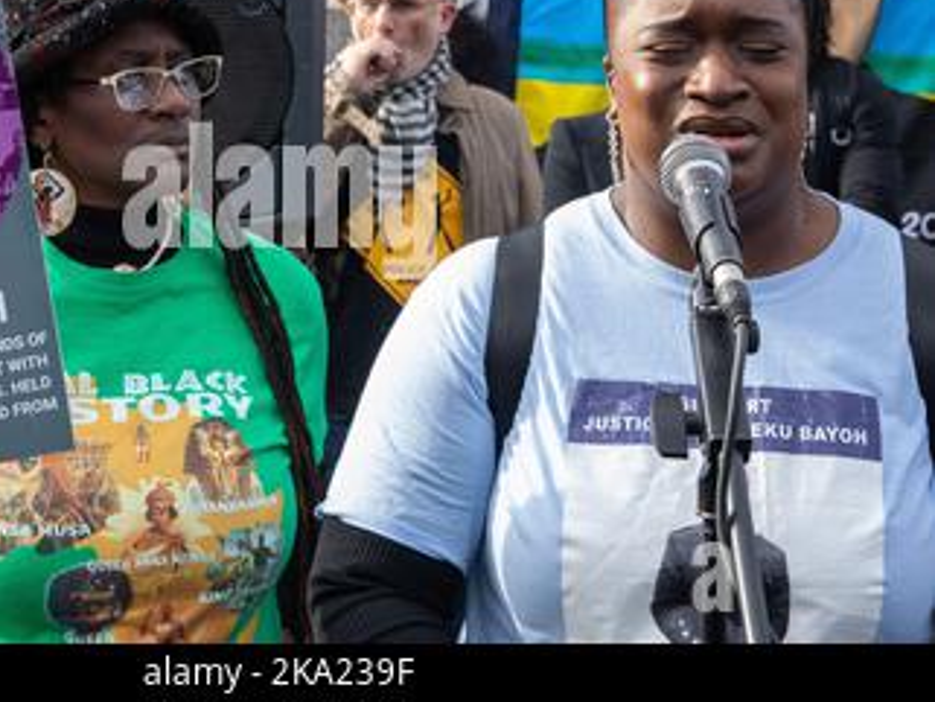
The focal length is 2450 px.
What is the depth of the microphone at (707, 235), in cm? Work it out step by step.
Edges: (695, 134), (723, 314)
True span across the line of sight ≈ 18.0 cm
Apparent span = √((723 − 695)² + (314 − 134)²) = 182 px
Distance = focal length × true span ÷ apparent span = 2450 × 18.0 ÷ 182 = 242.3 cm
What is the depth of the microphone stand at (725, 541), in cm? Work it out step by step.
Edges: (701, 284), (699, 643)
True span across the line of sight ≈ 33.5 cm
Apparent span = √((701 − 699)² + (643 − 284)²) = 359 px
Distance = focal length × true span ÷ apparent span = 2450 × 33.5 ÷ 359 = 228.6 cm
